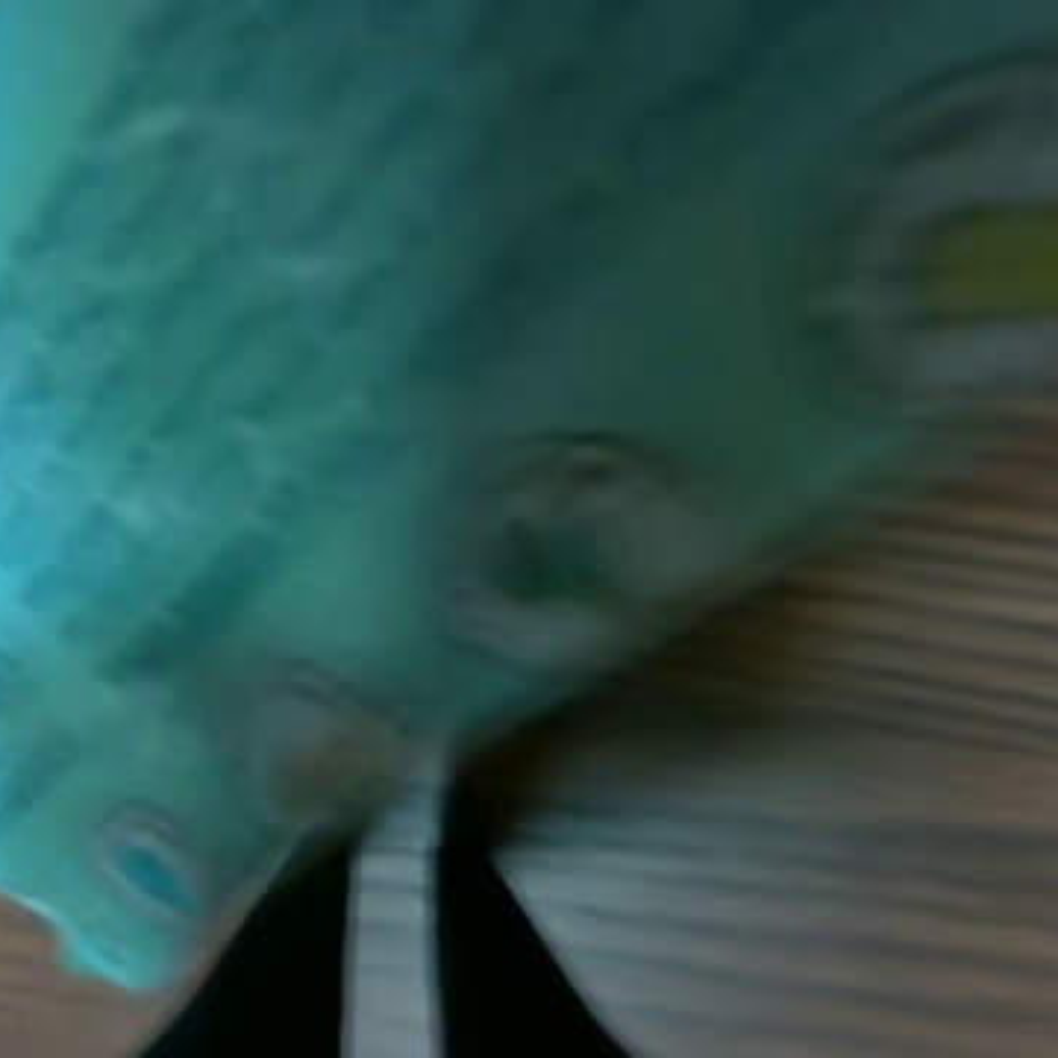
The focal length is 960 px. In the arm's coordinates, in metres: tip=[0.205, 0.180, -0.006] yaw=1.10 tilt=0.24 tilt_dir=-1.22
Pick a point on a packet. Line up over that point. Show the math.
Packet: at (177, 380)
Going straight down, the gripper lands at: (403, 853)
Offset right in the image ≈ -0.017 m
Offset up in the image ≈ 0.051 m
Image right, in the arm's axes = (cos(yaw), sin(yaw)) = (cos(1.10), sin(1.10)) = (0.454, 0.891)
Image up, in the arm's axes = (-sin(yaw), cos(yaw)) = (-0.891, 0.454)
Move = offset right × image right + offset up × image up = -0.017 × (0.454, 0.891) + 0.051 × (-0.891, 0.454) = (-0.053, 0.008) m
New position = tip + move = (0.205, 0.180) + (-0.053, 0.008) = (0.152, 0.188) m
Distance to move = √((-0.053)² + 0.008²) = 0.054 m
Lined up to begin with (within 0.02 m)? 0.054 ≥ 0.02, so no
